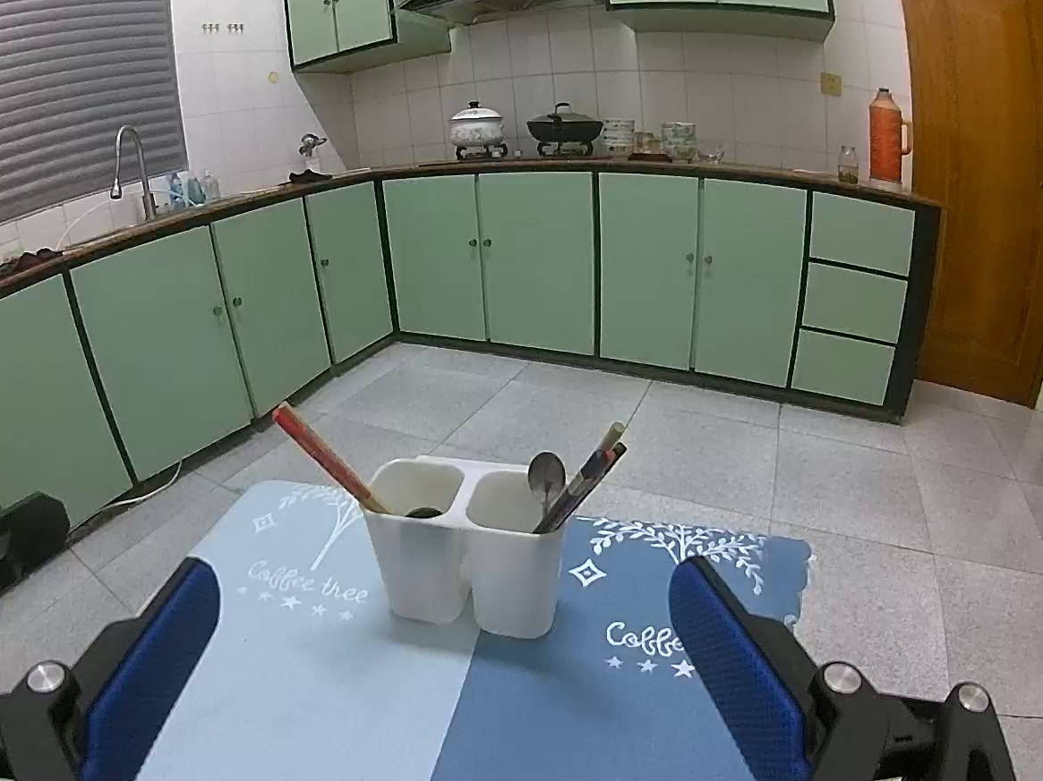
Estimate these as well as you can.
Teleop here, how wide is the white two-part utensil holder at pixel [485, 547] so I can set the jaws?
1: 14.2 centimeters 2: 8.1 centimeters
1: 14.2 centimeters

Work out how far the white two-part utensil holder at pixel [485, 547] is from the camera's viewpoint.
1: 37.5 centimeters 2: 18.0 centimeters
1: 37.5 centimeters

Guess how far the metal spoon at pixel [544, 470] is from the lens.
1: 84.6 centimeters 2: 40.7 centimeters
2: 40.7 centimeters

